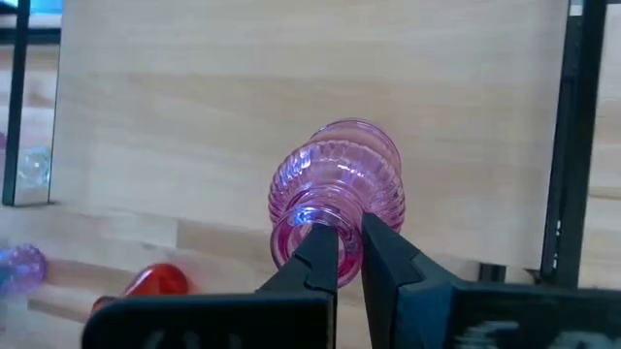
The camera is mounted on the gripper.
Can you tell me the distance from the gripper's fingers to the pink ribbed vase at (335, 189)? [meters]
roughly 0.015 meters

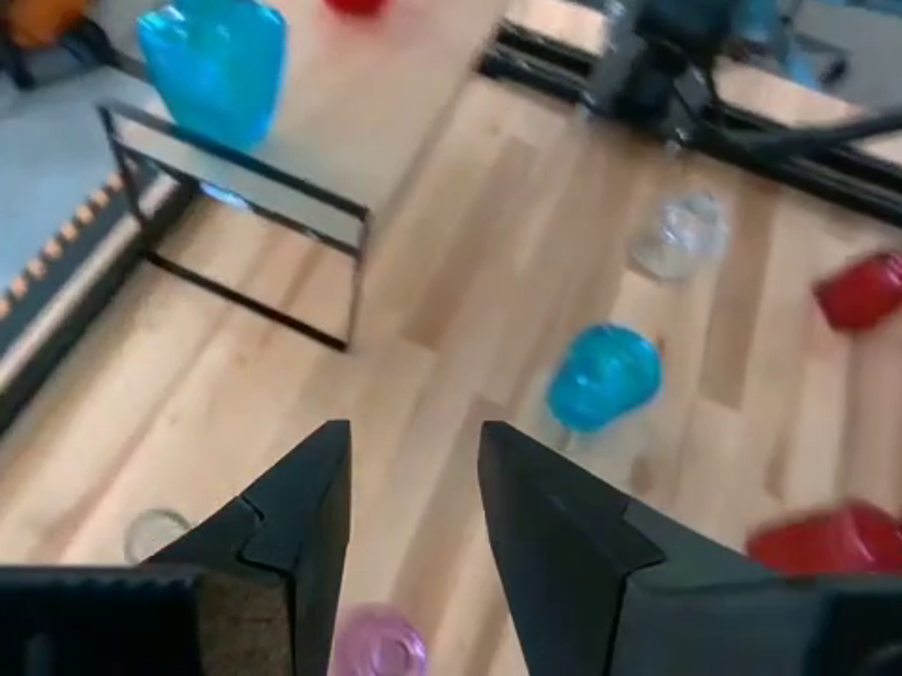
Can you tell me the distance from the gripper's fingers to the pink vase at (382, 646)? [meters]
roughly 0.370 meters

